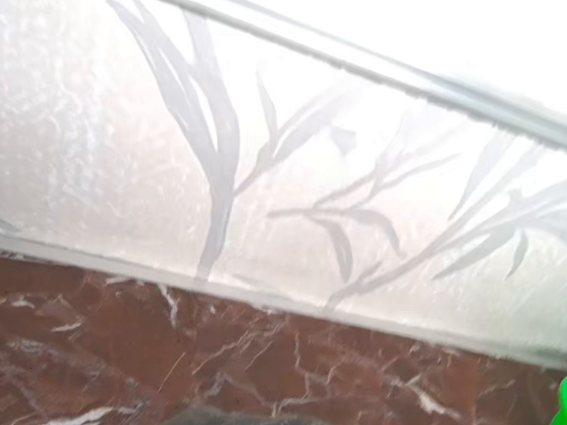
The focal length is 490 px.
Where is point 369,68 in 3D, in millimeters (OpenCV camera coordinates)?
(90, -140, 496)

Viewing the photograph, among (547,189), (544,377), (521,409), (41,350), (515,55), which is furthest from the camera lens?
(544,377)

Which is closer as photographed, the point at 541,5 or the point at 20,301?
the point at 541,5

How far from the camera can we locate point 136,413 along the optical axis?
570mm

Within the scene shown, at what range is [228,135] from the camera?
587 millimetres

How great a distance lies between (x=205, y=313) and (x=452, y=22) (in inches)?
18.12

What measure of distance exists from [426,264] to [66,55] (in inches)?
21.08

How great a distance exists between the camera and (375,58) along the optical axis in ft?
1.615

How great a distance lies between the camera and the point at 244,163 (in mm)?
612

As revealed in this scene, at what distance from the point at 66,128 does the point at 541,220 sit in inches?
24.77

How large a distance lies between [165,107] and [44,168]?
17.5 centimetres

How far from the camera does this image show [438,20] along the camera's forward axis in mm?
492

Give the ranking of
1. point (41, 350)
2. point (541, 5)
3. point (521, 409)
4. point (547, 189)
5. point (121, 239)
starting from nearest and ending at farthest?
point (541, 5)
point (41, 350)
point (547, 189)
point (121, 239)
point (521, 409)

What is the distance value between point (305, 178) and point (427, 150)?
0.515ft

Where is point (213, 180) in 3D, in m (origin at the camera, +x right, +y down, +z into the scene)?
(-0.085, -0.039, 0.630)

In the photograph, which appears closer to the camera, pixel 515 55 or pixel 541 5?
pixel 541 5

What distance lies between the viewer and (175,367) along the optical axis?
619mm

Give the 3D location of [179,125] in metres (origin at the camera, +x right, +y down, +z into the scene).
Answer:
(-0.118, -0.095, 0.580)

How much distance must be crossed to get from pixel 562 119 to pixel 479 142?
96mm

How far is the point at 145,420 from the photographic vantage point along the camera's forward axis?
568mm

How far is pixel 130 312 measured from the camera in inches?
25.61

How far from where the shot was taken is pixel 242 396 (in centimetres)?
62.2

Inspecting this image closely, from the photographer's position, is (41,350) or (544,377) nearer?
(41,350)
